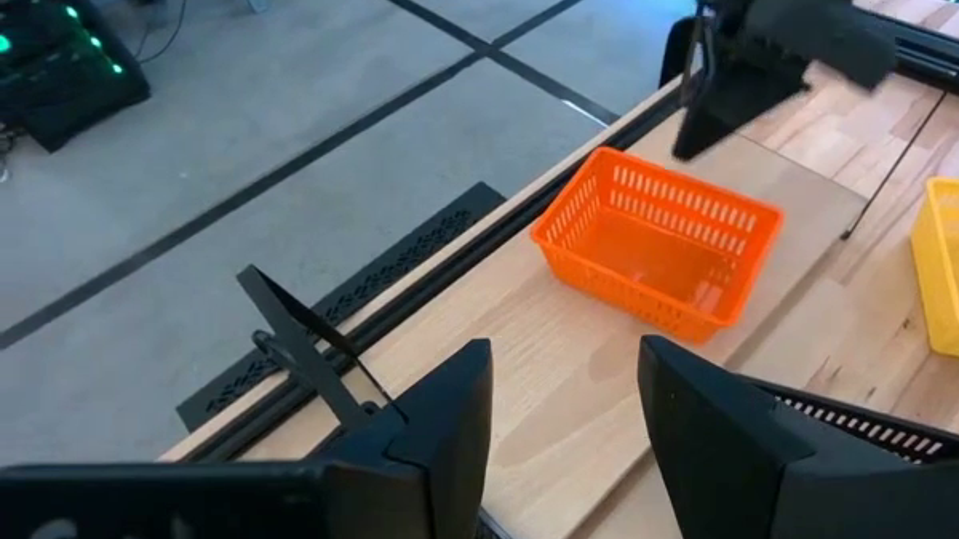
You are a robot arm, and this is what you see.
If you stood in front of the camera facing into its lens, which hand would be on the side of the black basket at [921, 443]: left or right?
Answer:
left
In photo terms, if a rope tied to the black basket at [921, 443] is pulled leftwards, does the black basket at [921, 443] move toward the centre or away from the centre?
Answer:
toward the centre
